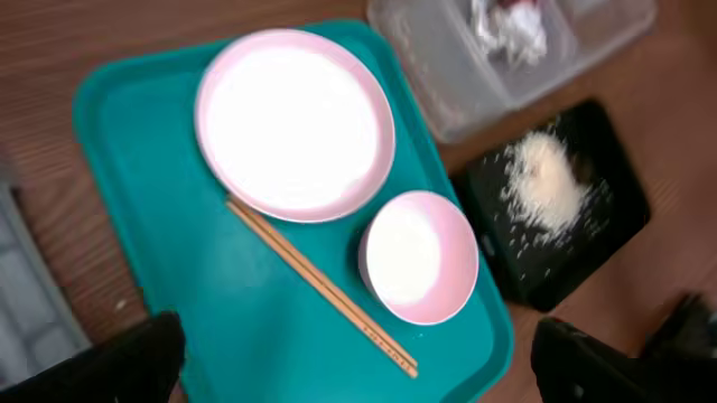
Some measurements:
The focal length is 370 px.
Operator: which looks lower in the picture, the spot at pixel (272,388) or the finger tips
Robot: The spot at pixel (272,388) is lower in the picture.
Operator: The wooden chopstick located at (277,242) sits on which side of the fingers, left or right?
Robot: From what I can see, left.
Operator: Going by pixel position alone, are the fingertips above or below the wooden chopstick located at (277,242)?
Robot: In the image, the fingertips are below the wooden chopstick located at (277,242).
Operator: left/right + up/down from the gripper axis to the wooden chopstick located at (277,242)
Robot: The gripper should go 7.3 centimeters left and 10.2 centimeters down.
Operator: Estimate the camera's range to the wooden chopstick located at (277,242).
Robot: About 32.5 centimeters.
